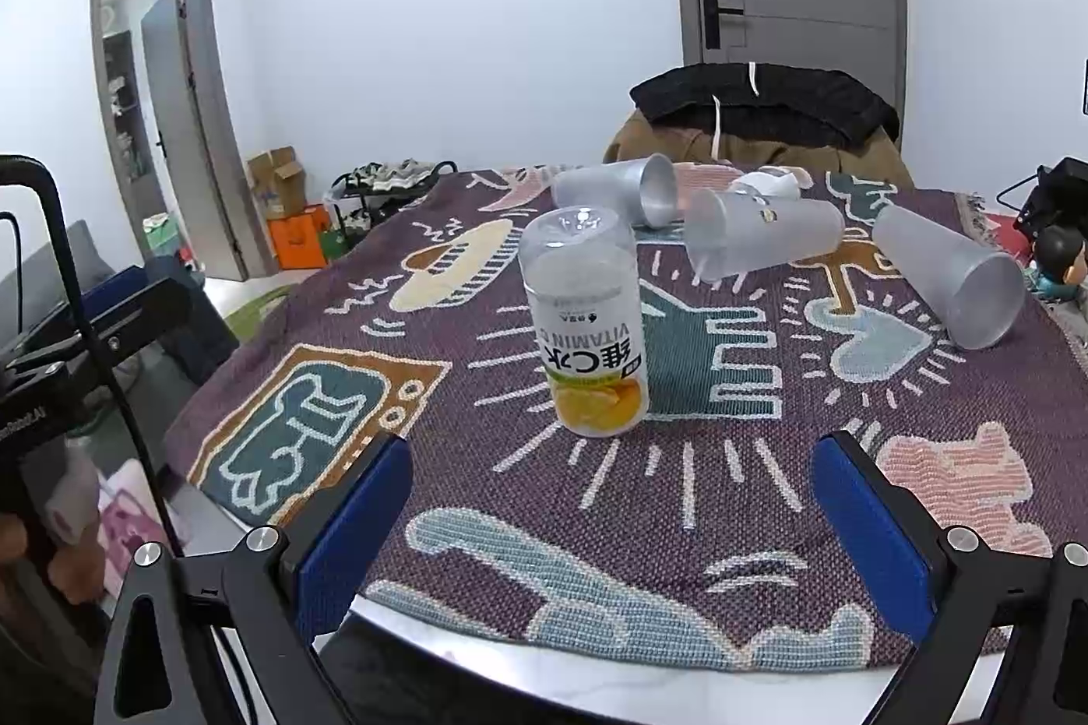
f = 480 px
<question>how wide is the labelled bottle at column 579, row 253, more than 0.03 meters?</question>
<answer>Yes</answer>
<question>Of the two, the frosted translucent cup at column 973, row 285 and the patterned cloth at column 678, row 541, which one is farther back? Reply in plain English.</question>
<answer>Comparing the patterned cloth at column 678, row 541 and the frosted translucent cup at column 973, row 285, the more distant object is the frosted translucent cup.</answer>
